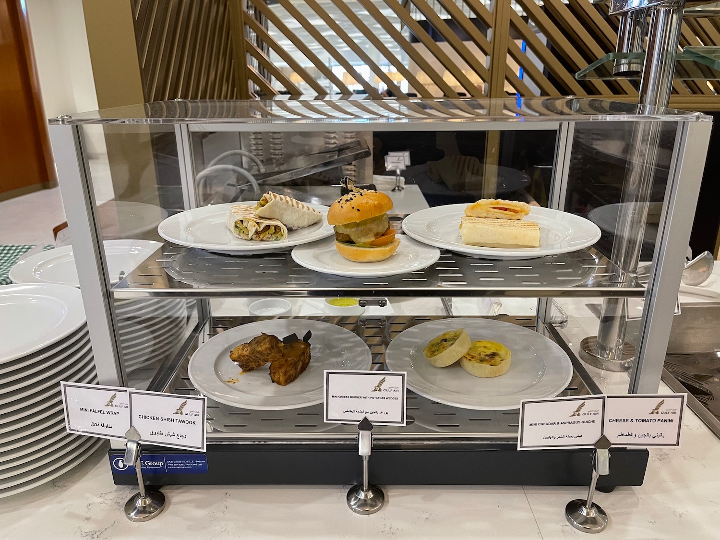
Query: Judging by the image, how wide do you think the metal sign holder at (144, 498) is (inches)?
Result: 1.8 in.
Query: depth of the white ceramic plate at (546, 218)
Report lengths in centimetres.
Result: 93.9 cm.
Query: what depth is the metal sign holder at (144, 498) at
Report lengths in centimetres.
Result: 83.8 cm.
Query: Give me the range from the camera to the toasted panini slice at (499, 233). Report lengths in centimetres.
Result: 83.7 cm.
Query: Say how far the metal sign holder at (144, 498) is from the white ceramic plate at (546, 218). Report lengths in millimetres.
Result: 638 mm.
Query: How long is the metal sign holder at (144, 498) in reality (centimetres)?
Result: 11.8 cm.
